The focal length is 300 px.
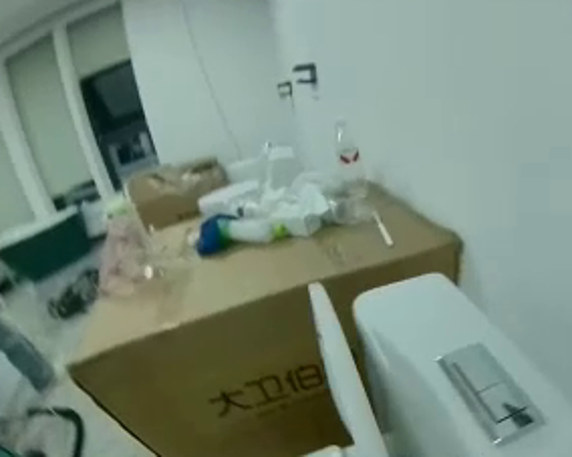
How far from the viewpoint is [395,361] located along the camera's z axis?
0.233m

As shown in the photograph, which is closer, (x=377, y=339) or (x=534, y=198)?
(x=377, y=339)

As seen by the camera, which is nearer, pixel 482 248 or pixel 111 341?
pixel 482 248

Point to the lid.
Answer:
(343, 383)

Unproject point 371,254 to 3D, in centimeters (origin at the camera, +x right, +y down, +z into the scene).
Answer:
(16.0, 4.6, 57.2)

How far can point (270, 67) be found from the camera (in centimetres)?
364.7

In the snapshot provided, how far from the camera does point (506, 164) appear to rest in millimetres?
379

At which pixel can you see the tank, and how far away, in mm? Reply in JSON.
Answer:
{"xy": [438, 337], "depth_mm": 238}

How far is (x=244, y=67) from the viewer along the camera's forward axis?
11.976ft

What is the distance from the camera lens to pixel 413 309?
11.24 inches

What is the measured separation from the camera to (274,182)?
86.06 inches

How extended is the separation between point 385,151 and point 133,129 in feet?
12.906

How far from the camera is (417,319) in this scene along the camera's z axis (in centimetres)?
27.0

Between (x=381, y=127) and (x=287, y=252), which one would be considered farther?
(x=381, y=127)

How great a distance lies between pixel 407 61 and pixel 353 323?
0.576m

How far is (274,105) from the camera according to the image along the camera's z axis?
377.5cm

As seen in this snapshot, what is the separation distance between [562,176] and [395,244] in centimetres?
34.1

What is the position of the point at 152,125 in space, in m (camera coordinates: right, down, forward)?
(-1.608, -1.246, 3.830)

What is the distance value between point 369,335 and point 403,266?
0.301 meters
